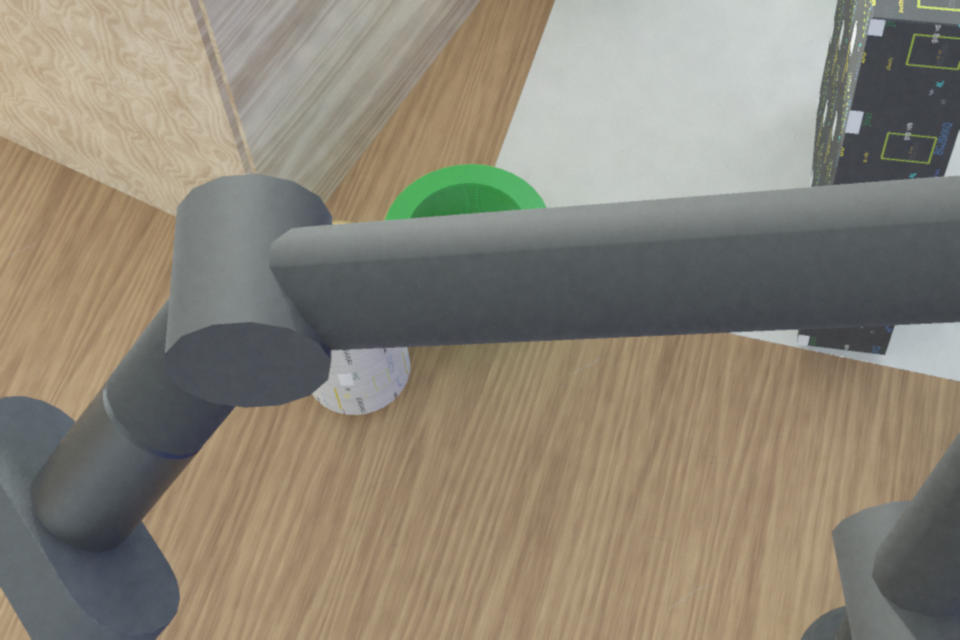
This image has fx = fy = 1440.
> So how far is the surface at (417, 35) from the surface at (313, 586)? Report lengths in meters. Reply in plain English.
0.40 meters or so.
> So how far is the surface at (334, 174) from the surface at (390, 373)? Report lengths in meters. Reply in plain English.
0.18 meters or so.
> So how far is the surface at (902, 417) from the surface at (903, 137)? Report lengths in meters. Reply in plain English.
0.21 meters or so.
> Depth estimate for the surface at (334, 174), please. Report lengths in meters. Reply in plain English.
The camera is 0.99 meters from the surface at (334, 174).
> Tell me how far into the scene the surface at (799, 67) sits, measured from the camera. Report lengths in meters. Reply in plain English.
Close to 1.03 meters.
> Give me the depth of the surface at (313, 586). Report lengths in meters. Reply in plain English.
I'd estimate 0.84 meters.
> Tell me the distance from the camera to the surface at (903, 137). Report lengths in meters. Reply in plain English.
The camera is 0.73 meters from the surface at (903, 137).
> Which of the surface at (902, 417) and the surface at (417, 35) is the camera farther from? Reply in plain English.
the surface at (417, 35)
